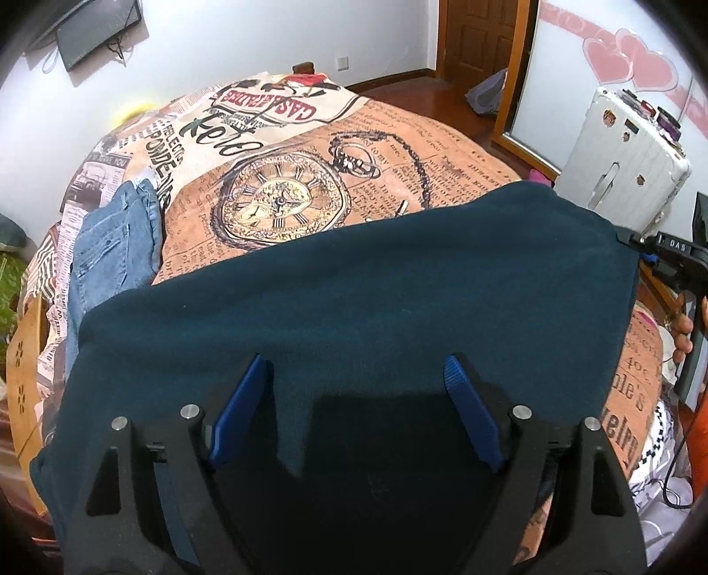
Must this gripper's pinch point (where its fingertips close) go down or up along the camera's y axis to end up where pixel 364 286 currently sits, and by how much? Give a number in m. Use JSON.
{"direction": "up", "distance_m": 0.034}

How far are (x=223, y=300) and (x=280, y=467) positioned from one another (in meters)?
0.095

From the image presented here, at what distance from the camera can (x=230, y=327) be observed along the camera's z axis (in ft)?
0.436

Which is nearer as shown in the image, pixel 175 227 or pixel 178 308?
pixel 178 308

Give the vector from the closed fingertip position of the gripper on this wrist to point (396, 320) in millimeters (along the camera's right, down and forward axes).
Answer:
(21, -17, 4)

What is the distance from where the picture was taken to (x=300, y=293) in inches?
5.72

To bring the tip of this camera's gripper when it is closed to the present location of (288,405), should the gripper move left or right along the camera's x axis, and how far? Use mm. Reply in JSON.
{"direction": "left", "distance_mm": 30}

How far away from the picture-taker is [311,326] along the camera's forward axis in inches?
5.28

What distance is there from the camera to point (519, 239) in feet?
0.570

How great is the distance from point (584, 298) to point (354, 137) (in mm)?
275

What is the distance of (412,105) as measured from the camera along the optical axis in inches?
56.07

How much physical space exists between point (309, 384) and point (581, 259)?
0.718 ft

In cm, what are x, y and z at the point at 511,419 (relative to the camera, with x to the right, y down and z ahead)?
(4.8, 4.1, 6.5)

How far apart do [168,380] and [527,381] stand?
18.7 cm

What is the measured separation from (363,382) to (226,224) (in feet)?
0.613

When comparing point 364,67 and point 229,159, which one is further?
point 364,67

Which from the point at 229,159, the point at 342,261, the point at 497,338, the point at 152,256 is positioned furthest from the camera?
the point at 229,159

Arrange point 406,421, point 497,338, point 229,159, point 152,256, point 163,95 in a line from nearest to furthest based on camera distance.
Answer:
point 406,421 → point 497,338 → point 152,256 → point 229,159 → point 163,95

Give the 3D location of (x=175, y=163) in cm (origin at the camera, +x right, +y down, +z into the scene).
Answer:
(-30.0, -20.4, 34.9)

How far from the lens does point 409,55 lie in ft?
4.978

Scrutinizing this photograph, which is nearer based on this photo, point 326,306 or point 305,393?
point 305,393

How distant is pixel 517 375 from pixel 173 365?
0.181m

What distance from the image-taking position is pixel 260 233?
0.689ft

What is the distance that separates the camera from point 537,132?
3.005 ft

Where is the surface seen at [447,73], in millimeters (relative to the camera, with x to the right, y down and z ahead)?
(727, -1667, 1564)

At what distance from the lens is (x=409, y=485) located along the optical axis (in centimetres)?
8.9

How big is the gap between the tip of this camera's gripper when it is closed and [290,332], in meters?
0.034
